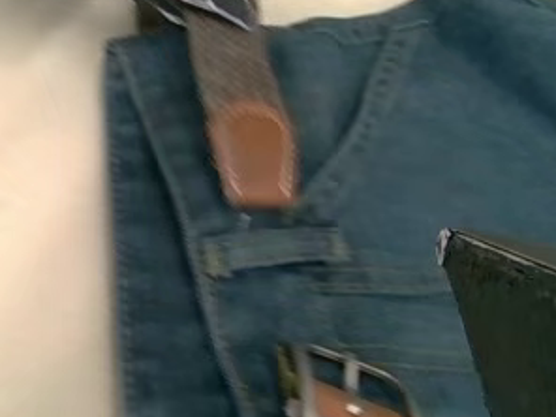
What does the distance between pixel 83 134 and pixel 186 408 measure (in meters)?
0.128

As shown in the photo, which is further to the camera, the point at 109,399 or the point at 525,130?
the point at 525,130

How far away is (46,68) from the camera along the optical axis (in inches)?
12.64

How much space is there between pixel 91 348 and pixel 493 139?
0.202 m

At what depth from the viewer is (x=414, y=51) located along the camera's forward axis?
368mm

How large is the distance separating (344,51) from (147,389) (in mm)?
191

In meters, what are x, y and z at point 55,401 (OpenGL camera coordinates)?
(-0.073, -0.064, -0.238)

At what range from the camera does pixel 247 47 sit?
27.4cm

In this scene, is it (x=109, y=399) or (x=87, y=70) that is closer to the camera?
(x=109, y=399)

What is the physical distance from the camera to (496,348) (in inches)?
3.74

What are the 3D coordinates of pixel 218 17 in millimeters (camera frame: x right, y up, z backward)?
(-22, 70, -275)

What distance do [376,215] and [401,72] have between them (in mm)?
88

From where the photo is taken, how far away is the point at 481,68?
36.4 cm

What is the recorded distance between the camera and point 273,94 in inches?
10.61

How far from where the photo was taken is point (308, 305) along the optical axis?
0.861 feet

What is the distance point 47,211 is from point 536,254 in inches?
8.80

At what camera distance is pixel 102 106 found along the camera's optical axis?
0.312m

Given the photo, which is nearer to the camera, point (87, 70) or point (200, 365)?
point (200, 365)

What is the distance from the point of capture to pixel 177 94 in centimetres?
29.6

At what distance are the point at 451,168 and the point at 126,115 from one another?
0.458ft

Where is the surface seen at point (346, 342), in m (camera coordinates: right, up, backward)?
(0.022, -0.045, -0.259)
